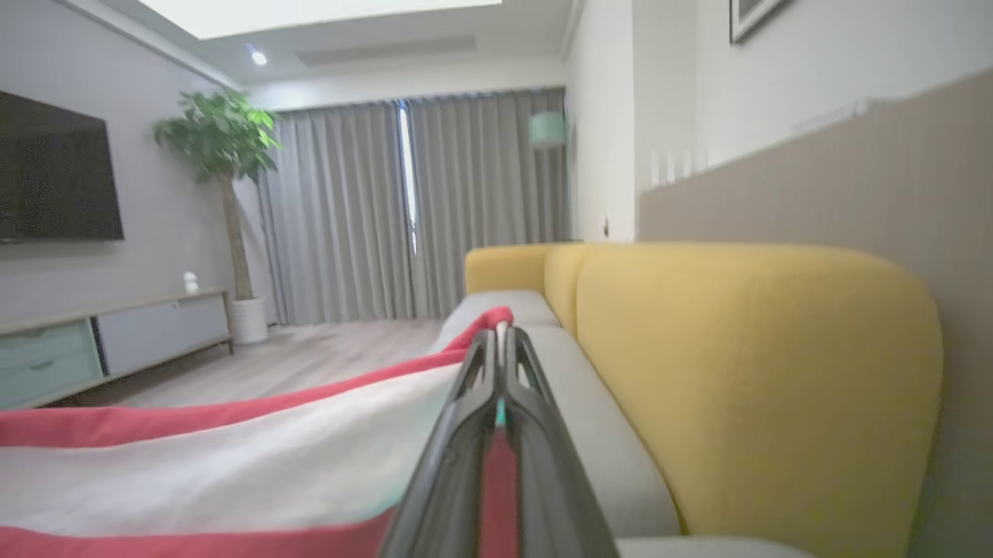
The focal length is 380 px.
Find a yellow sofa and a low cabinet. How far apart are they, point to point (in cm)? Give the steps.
Yellow sofa: pixel (745, 371), depth ≈ 48.5 cm
Low cabinet: pixel (108, 342), depth ≈ 185.7 cm
Gap in the image plane ≈ 227.7 cm
Depth gap = 185.7 - 48.5 = 137.2 cm
Distance = sqrt(gap in the image plane^2 + depth gap^2) = sqrt(227.7^2 + 137.2^2) = 265.8 cm
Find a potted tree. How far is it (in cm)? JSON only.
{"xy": [220, 147], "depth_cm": 274.6}
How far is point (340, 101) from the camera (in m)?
3.395
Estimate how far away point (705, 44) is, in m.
1.497
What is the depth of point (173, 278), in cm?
263.8
